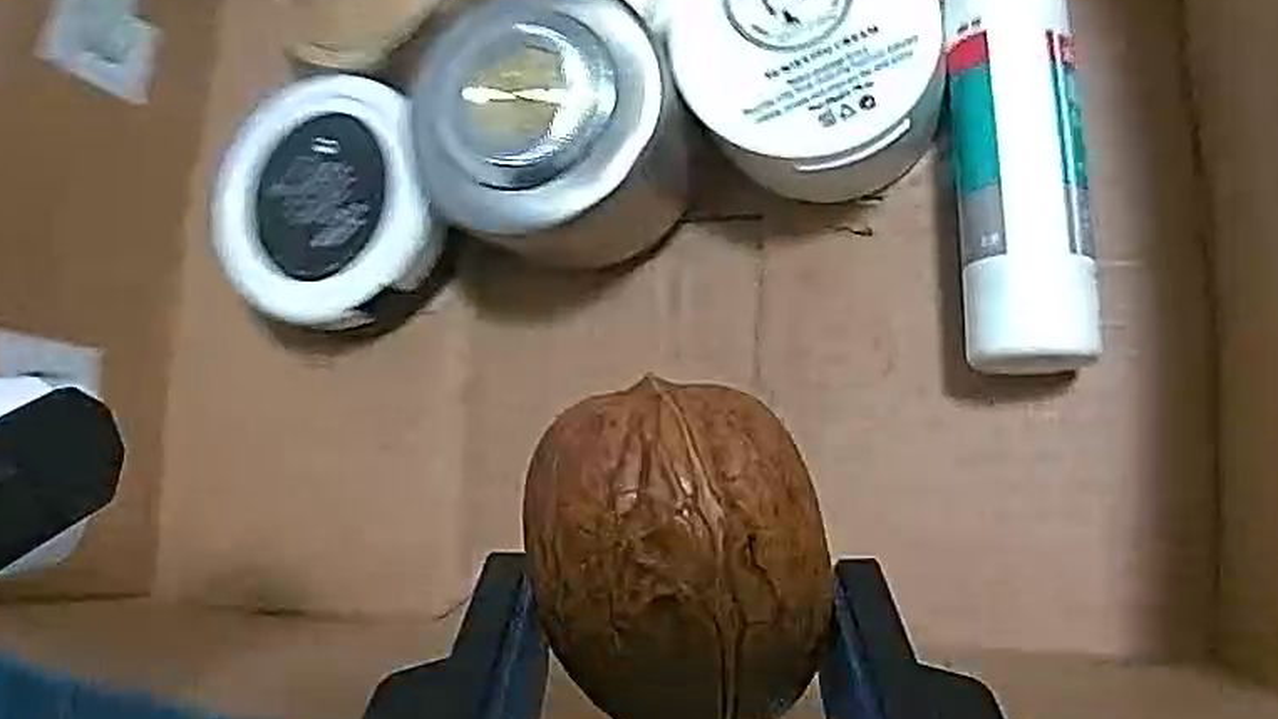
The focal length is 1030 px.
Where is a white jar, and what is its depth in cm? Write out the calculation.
Location: (803, 42)
Edge pixels: (669, 56), (942, 56)
Size in pixels = 942 − 669 = 273 px
Real size ≈ 6.4 cm
Distance from the camera = focal length × real size / size in pixels = 1030 × 6.4 / 273 = 24.1 cm
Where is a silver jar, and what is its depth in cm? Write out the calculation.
Location: (551, 124)
Edge pixels: (414, 122), (687, 122)
Size in pixels = 687 − 414 = 273 px
Real size ≈ 6.7 cm
Distance from the camera = focal length × real size / size in pixels = 1030 × 6.7 / 273 = 25.3 cm
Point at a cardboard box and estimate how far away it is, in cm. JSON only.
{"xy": [1174, 548], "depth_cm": 22.4}
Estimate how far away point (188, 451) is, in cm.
29.9
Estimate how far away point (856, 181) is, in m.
0.244
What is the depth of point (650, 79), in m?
0.234
